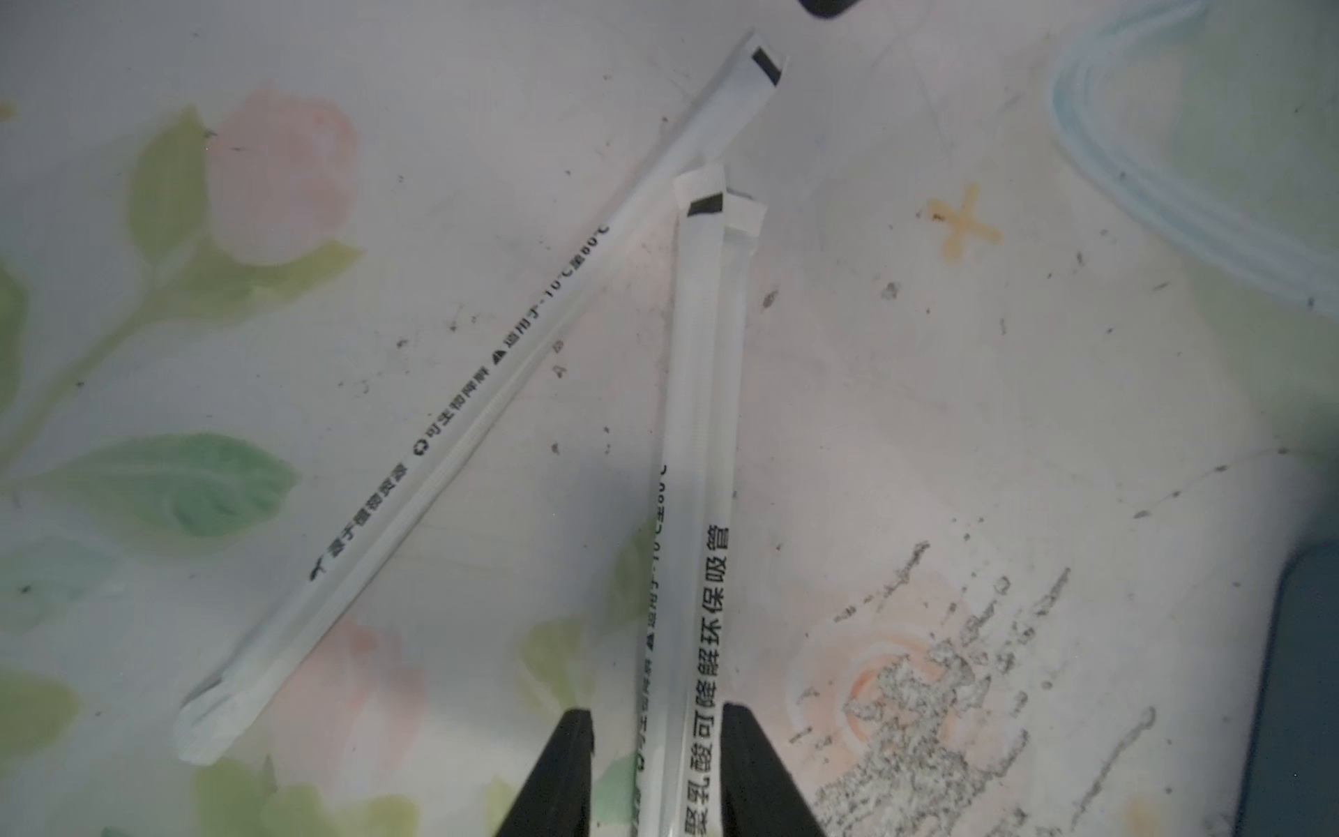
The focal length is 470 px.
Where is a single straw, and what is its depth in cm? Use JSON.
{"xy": [471, 435], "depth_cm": 12.5}
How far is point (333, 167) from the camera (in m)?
0.125
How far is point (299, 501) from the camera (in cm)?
12.0
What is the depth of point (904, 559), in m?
0.134
